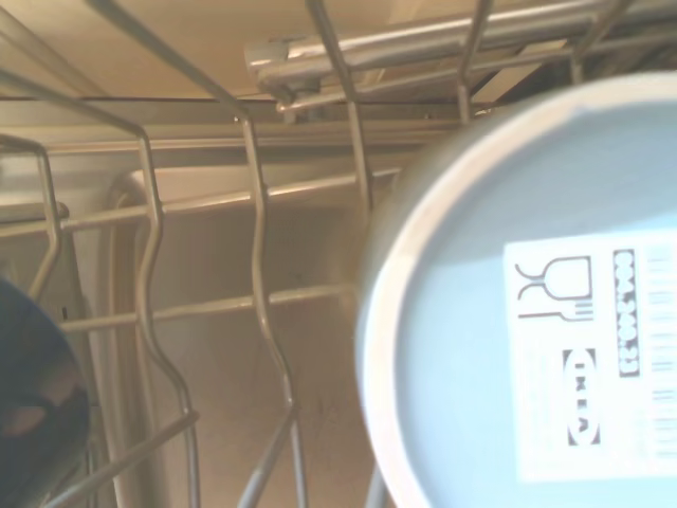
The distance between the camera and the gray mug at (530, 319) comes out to 8.6 centimetres.
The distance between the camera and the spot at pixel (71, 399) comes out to 17.6 centimetres.
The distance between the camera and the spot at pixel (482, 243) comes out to 8.5 centimetres.
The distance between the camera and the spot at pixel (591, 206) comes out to 8.4 centimetres.
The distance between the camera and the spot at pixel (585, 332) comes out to 8.6 centimetres.
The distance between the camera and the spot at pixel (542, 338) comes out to 8.6 centimetres.
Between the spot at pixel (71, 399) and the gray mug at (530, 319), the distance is 13.8 centimetres.
